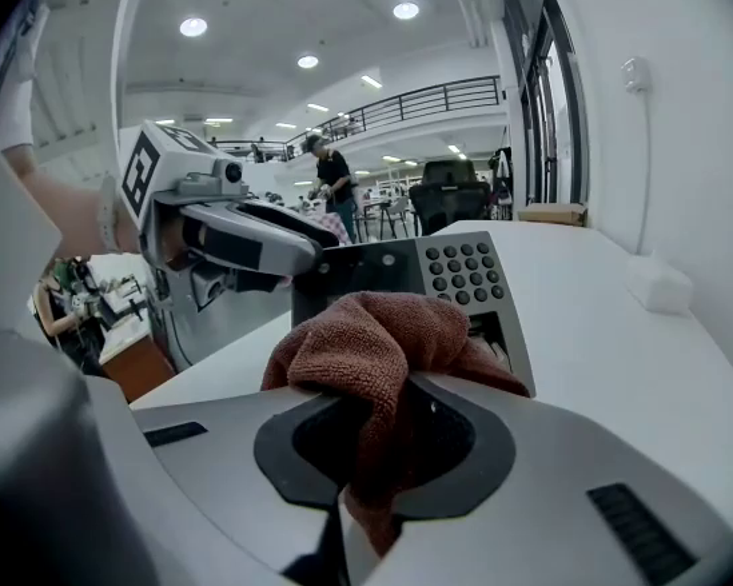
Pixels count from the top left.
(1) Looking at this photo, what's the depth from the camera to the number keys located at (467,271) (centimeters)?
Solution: ~13.7 centimeters
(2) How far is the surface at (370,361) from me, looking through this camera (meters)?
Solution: ~0.090 meters
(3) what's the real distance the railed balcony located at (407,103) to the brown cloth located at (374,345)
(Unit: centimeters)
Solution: ~619.4 centimeters
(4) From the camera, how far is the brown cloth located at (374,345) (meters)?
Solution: ~0.093 meters
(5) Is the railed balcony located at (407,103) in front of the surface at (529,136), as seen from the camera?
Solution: no
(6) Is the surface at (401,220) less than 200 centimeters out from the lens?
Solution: no
